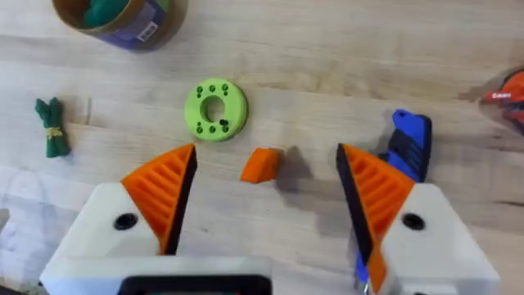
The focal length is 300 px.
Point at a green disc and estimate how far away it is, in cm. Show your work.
Pixel: (214, 88)
Opposite edges: (184, 109), (246, 109)
Size in the image = 246 - 184 = 62 px
Real size ~ 9.0 cm
Depth = focal length * real size / size in the image = 300 * 9.0 / 62 = 43.5 cm
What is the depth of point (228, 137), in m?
0.416
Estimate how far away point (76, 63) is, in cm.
50.0
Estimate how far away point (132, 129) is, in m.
0.465
